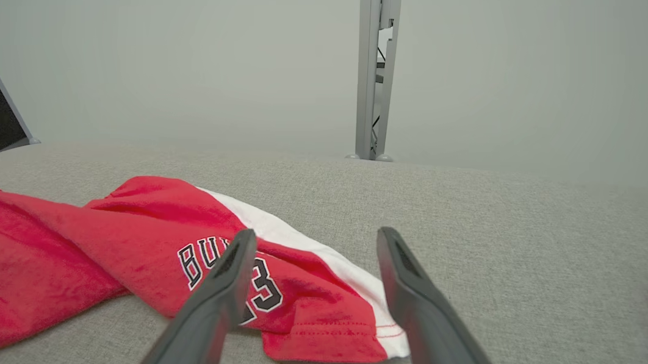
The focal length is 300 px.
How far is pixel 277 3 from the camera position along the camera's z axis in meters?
0.54

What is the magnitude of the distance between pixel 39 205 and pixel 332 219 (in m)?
0.21

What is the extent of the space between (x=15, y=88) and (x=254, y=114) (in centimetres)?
67.9

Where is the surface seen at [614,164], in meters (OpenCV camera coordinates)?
(0.539, -0.033, 0.564)

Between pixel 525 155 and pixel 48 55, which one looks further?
pixel 48 55

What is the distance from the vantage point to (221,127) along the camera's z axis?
0.69 metres

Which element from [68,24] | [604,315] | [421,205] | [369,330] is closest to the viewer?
[369,330]

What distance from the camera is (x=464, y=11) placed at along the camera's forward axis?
0.49 m

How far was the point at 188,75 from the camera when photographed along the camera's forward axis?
640 mm

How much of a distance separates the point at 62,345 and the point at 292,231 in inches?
6.24

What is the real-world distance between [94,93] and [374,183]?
0.76 metres

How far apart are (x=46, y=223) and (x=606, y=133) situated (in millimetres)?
777

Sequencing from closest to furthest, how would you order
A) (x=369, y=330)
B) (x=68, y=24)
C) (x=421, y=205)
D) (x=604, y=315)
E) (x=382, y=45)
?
(x=369, y=330) → (x=604, y=315) → (x=421, y=205) → (x=382, y=45) → (x=68, y=24)

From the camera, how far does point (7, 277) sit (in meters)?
0.17

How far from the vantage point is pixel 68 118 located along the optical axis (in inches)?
30.10

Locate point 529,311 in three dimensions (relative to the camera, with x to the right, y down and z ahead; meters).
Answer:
(0.133, 0.084, 0.196)

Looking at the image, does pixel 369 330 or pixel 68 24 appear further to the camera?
pixel 68 24

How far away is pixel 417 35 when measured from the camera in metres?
0.53

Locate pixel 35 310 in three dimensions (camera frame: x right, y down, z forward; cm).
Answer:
(-17.8, 7.9, 17.1)

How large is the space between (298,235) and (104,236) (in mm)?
125

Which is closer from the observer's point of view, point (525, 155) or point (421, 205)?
point (421, 205)

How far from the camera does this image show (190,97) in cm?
66.5

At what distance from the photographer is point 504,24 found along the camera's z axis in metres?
0.49
